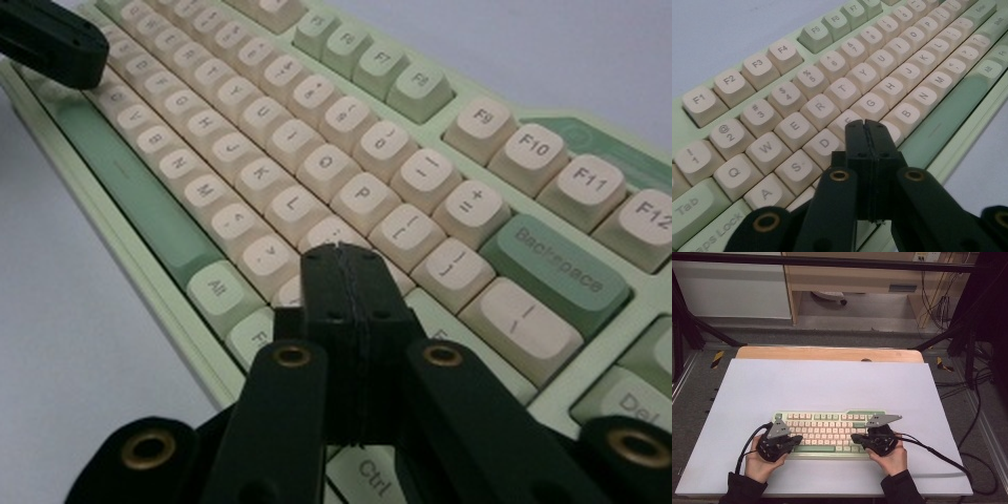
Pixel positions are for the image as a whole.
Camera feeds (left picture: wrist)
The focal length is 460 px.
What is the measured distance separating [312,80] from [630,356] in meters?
0.136

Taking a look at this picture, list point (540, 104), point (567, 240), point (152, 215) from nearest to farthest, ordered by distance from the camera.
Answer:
point (567, 240), point (152, 215), point (540, 104)

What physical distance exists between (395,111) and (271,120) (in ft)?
0.153

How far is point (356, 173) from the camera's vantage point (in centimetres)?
15.8

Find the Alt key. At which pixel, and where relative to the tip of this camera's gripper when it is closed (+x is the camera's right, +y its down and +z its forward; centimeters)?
(217,286), offset (-3.7, 0.5, 2.9)

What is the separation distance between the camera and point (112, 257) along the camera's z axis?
0.185 metres

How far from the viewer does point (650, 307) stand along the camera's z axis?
0.128m

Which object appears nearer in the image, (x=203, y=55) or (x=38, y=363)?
(x=38, y=363)

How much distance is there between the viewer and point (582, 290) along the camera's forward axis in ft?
0.410

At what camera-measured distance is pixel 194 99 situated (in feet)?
0.611

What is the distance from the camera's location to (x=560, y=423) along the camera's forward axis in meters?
0.117

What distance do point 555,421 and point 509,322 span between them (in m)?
0.026

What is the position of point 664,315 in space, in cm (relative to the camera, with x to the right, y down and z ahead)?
(8.6, 1.7, 12.7)

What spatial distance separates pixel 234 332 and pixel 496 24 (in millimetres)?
206

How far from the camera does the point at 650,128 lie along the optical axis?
0.193m

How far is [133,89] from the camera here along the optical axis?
0.201 meters

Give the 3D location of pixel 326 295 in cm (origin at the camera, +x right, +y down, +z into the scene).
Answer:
(-0.2, 0.8, 8.3)

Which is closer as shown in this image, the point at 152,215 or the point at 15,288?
the point at 152,215
